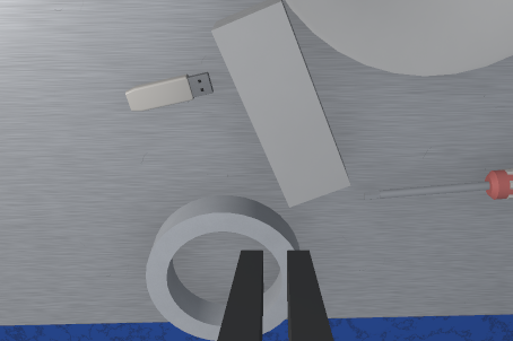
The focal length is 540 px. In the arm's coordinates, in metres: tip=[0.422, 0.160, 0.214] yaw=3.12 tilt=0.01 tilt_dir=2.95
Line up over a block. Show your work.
Block: pixel (281, 99)
Going straight down, the gripper lands at: (272, 113)
Error right in the image ≈ 0.005 m
Error up in the image ≈ 0.007 m
Image right, in the arm's axes = (cos(yaw), sin(yaw)) = (cos(3.12), sin(3.12)) = (-1.000, 0.022)
Image up, in the arm's axes = (-sin(yaw), cos(yaw)) = (-0.022, -1.000)
Move = error right × image right + error up × image up = 0.005 × (-1.000, 0.022) + 0.007 × (-0.022, -1.000) = (-0.005, -0.007) m
Goal = tip + move = (0.422, 0.160) + (-0.005, -0.007) = (0.417, 0.153) m
Distance to move = √((-0.005)² + (-0.007)²) = 0.009 m
Lined up before the move (within 0.02 m)? 0.009 < 0.02, so yes
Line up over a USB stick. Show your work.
USB stick: pixel (168, 92)
Going straight down, the gripper lands at: (272, 113)
Error right in the image ≈ -0.060 m
Error up in the image ≈ 0.006 m
Image right, in the arm's axes = (cos(yaw), sin(yaw)) = (cos(3.12), sin(3.12)) = (-1.000, 0.022)
Image up, in the arm's axes = (-sin(yaw), cos(yaw)) = (-0.022, -1.000)
Move = error right × image right + error up × image up = -0.060 × (-1.000, 0.022) + 0.006 × (-0.022, -1.000) = (0.060, -0.007) m
Goal = tip + move = (0.422, 0.160) + (0.060, -0.007) = (0.482, 0.153) m
Distance to move = √(0.060² + (-0.007)²) = 0.060 m
Lined up before the move (within 0.02 m)? 0.060 ≥ 0.02, so no
